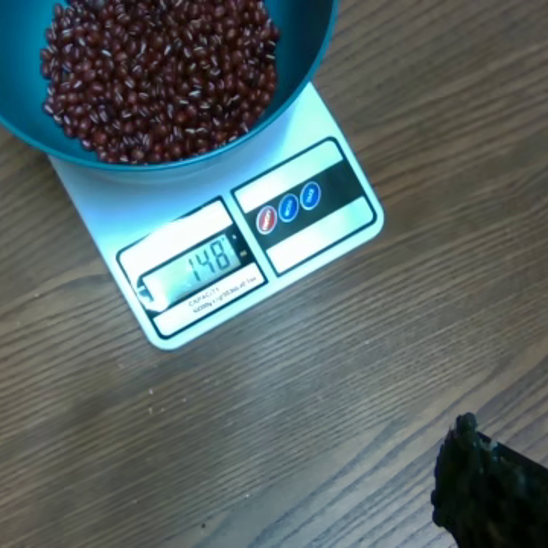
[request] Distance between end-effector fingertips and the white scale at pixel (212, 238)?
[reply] About 18.9 cm from the white scale at pixel (212, 238).
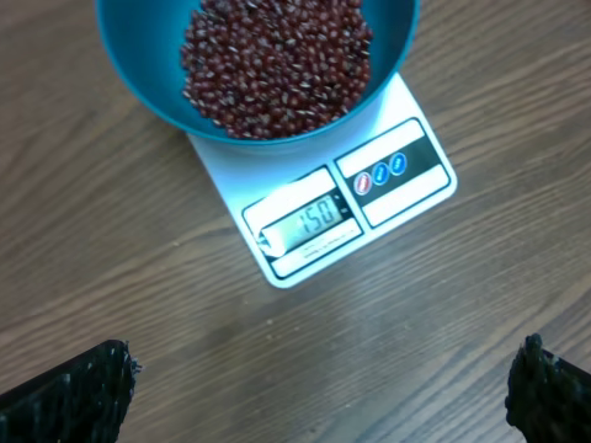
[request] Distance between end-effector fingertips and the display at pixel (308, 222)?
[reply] About 18.5 cm from the display at pixel (308, 222).
